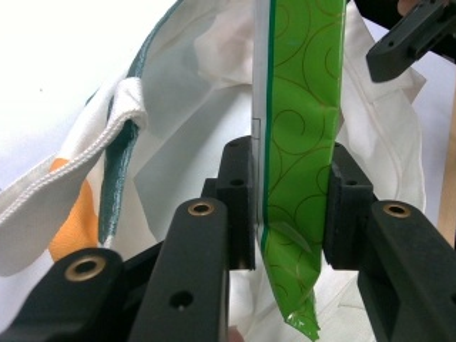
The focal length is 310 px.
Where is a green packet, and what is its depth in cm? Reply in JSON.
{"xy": [299, 96], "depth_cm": 8.5}
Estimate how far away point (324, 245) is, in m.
0.093
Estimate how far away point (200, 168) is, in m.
0.261
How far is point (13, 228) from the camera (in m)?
0.111
